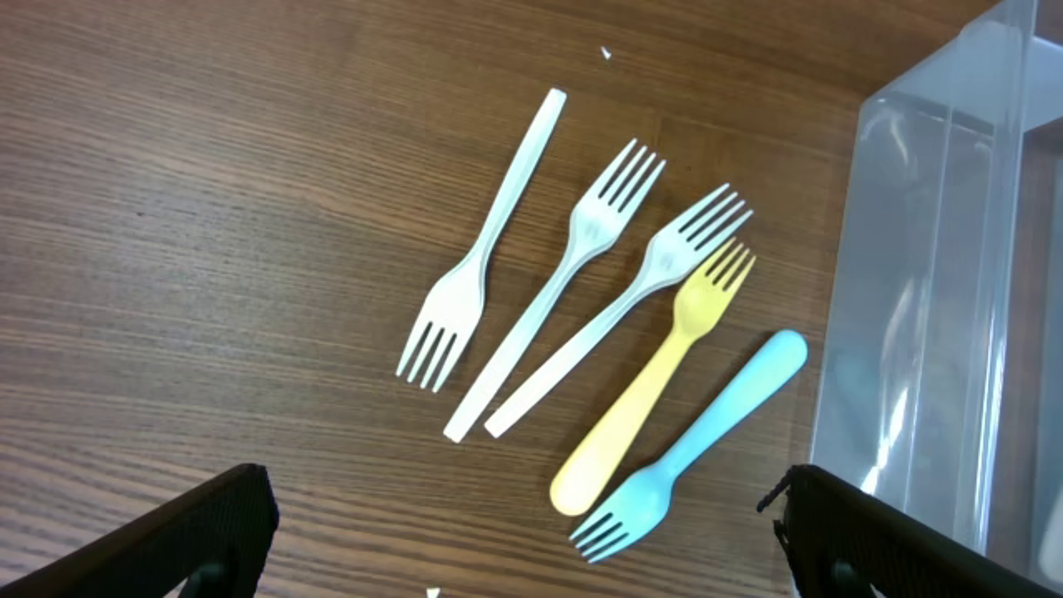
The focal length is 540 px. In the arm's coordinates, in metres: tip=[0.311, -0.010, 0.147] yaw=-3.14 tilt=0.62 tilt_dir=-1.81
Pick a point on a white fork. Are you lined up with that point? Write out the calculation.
White fork: at (603, 213)
Spot straight below the gripper: (471, 422)
Offset right in the image ≈ 0.064 m
Offset up in the image ≈ 0.104 m
Image right, in the arm's axes = (cos(yaw), sin(yaw)) = (cos(-3.14), sin(-3.14)) = (-1.000, -0.002)
Image up, in the arm's axes = (-sin(yaw), cos(yaw)) = (0.002, -1.000)
Move = offset right * image right + offset up * image up = 0.064 * (-1.000, -0.002) + 0.104 * (0.002, -1.000) = (-0.064, -0.104) m
Goal = tip + move = (0.311, -0.010) + (-0.064, -0.104) = (0.247, -0.114) m
Distance to move = sqrt((-0.064)^2 + (-0.104)^2) = 0.122 m
Lined up (within 0.02 m)? 0.122 >= 0.02, so no
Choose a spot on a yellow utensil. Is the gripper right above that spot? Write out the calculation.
Yellow utensil: at (710, 288)
Spot straight below the gripper: (471, 422)
Offset right in the image ≈ 0.120 m
Offset up in the image ≈ 0.068 m
Image right, in the arm's axes = (cos(yaw), sin(yaw)) = (cos(-3.14), sin(-3.14)) = (-1.000, -0.002)
Image up, in the arm's axes = (-sin(yaw), cos(yaw)) = (0.002, -1.000)
Move = offset right * image right + offset up * image up = 0.120 * (-1.000, -0.002) + 0.068 * (0.002, -1.000) = (-0.120, -0.068) m
Goal = tip + move = (0.311, -0.010) + (-0.120, -0.068) = (0.191, -0.078) m
Distance to move = sqrt((-0.120)^2 + (-0.068)^2) = 0.138 m
Lined up (within 0.02 m)? 0.138 >= 0.02, so no
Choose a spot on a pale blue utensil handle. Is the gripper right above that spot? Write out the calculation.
Pale blue utensil handle: at (776, 362)
Spot straight below the gripper: (471, 422)
Offset right in the image ≈ 0.155 m
Offset up in the image ≈ 0.031 m
Image right, in the arm's axes = (cos(yaw), sin(yaw)) = (cos(-3.14), sin(-3.14)) = (-1.000, -0.002)
Image up, in the arm's axes = (-sin(yaw), cos(yaw)) = (0.002, -1.000)
Move = offset right * image right + offset up * image up = 0.155 * (-1.000, -0.002) + 0.031 * (0.002, -1.000) = (-0.155, -0.031) m
Goal = tip + move = (0.311, -0.010) + (-0.155, -0.031) = (0.156, -0.041) m
Distance to move = sqrt((-0.155)^2 + (-0.031)^2) = 0.158 m
Lined up (within 0.02 m)? 0.158 >= 0.02, so no
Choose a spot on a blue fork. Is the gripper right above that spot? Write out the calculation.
Blue fork: at (633, 509)
Spot straight below the gripper: (471, 422)
Offset right in the image ≈ 0.076 m
Offset up in the image ≈ -0.038 m
Image right, in the arm's axes = (cos(yaw), sin(yaw)) = (cos(-3.14), sin(-3.14)) = (-1.000, -0.002)
Image up, in the arm's axes = (-sin(yaw), cos(yaw)) = (0.002, -1.000)
Move = offset right * image right + offset up * image up = 0.076 * (-1.000, -0.002) + (-0.038) * (0.002, -1.000) = (-0.076, 0.038) m
Goal = tip + move = (0.311, -0.010) + (-0.076, 0.038) = (0.235, 0.028) m
Distance to move = sqrt((-0.076)^2 + 0.038^2) = 0.085 m
Lined up (within 0.02 m)? 0.085 >= 0.02, so no
